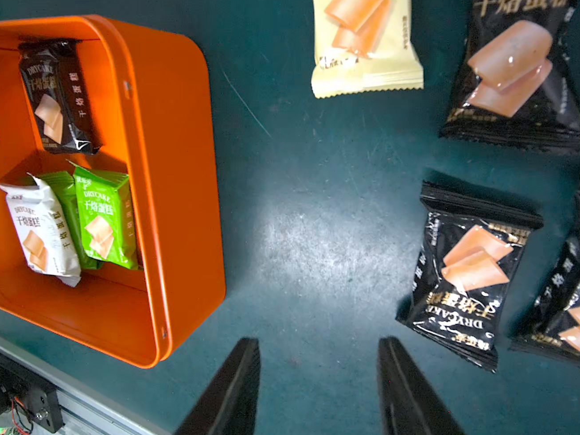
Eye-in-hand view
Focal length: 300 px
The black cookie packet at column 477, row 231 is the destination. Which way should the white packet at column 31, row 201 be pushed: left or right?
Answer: Right.
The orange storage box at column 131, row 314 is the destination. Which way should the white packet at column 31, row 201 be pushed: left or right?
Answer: Right.
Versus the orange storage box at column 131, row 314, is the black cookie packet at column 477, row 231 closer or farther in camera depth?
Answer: Closer.
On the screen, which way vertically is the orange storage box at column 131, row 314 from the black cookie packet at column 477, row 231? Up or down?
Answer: Down.
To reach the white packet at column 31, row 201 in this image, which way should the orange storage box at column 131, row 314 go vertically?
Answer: Up.
